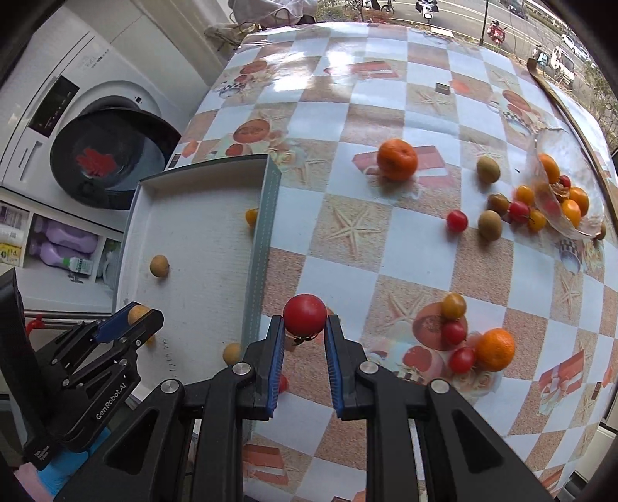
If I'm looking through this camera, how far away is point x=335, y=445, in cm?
17.3
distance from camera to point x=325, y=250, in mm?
210
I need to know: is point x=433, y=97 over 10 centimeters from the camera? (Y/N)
Y
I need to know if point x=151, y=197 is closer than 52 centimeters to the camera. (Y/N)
Y
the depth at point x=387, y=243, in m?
0.196
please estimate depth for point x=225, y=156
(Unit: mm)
264
